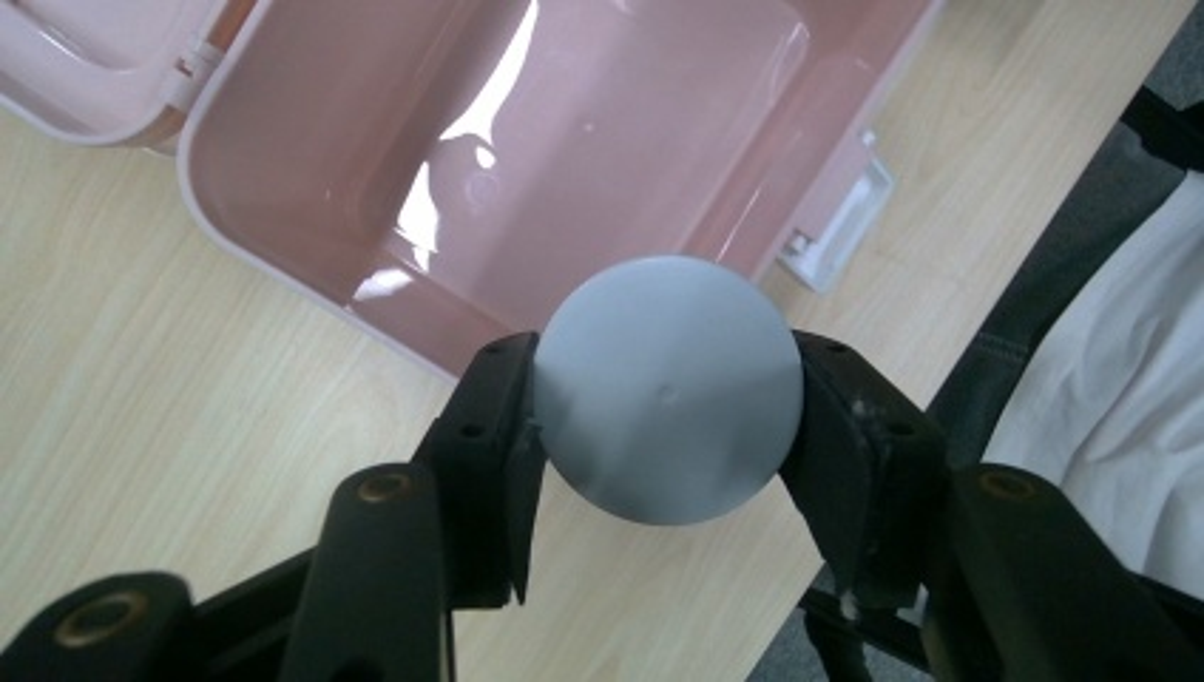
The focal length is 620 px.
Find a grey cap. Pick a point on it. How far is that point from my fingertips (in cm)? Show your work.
Where the fingertips would meet: pixel (654, 382), depth ≈ 11.4 cm
Grey cap: pixel (668, 407), depth ≈ 8.9 cm
Forward = object depth − fingertip depth = 8.9 − 11.4 = -2.5 cm
Right of the fingertips ≈ 0.0 cm
Down from the fingertips ≈ 0.2 cm
Distance = √(forward² + right² + down²) = √((-2.5)² + 0.0² + 0.2²) = 2.5 cm
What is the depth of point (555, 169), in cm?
29.5
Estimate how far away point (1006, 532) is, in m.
0.061
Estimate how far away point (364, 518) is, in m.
0.065
